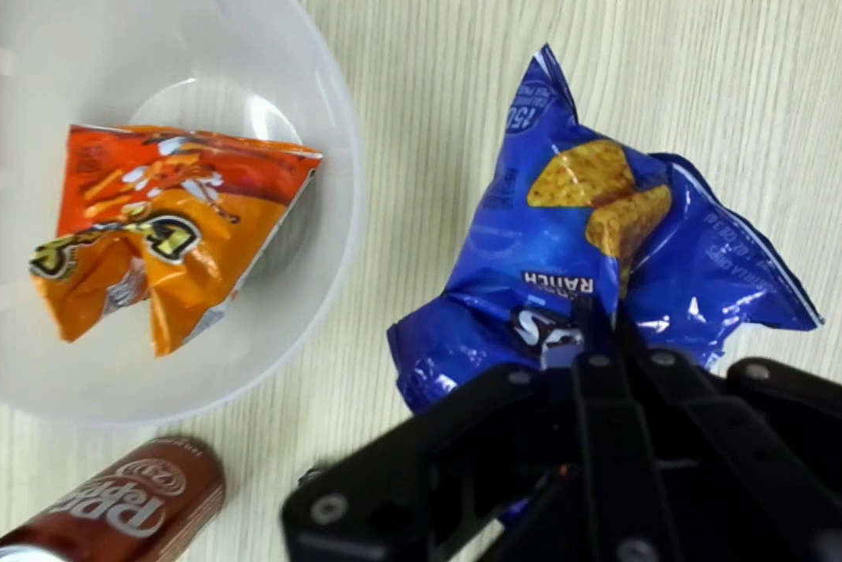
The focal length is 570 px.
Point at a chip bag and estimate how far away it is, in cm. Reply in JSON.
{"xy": [176, 200], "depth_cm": 24.3}
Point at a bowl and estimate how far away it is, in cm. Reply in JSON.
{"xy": [211, 65], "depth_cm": 28.6}
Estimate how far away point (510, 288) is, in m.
0.161
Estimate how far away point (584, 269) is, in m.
0.153
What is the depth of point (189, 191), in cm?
24.5
